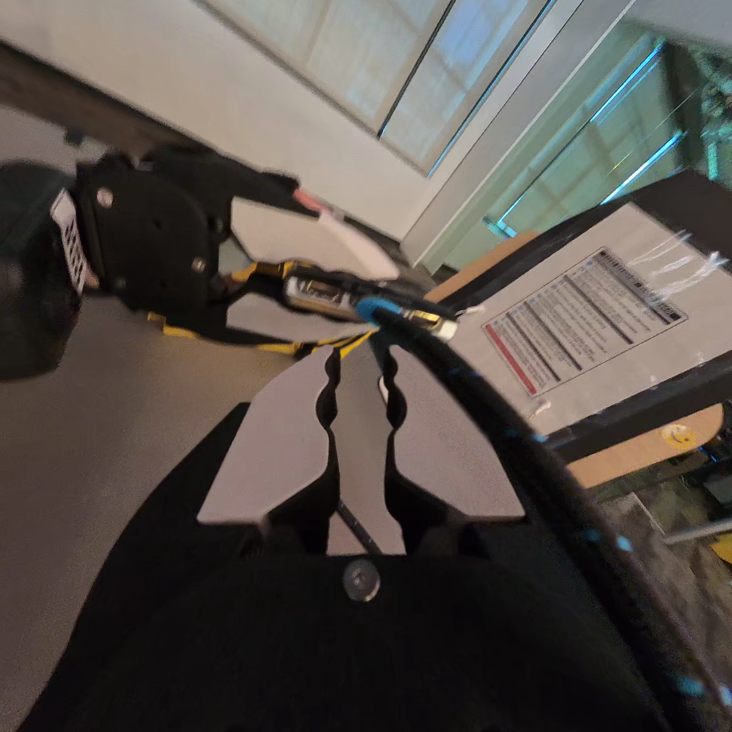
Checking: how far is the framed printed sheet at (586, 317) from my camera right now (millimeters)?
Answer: 383mm
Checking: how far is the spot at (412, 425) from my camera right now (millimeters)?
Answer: 86mm
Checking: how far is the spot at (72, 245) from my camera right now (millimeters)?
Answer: 124mm
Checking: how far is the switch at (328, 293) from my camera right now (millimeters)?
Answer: 150mm
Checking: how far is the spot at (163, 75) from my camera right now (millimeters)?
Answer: 1993mm
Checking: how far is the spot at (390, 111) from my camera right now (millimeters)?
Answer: 2667mm
